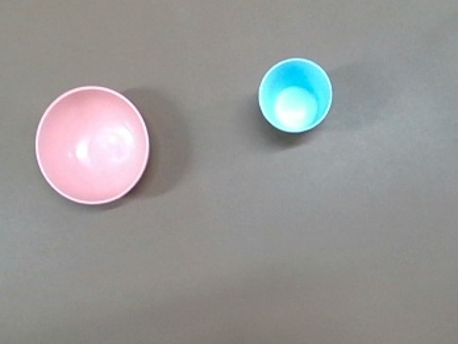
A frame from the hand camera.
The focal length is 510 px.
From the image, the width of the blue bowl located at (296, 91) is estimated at 82 millimeters.
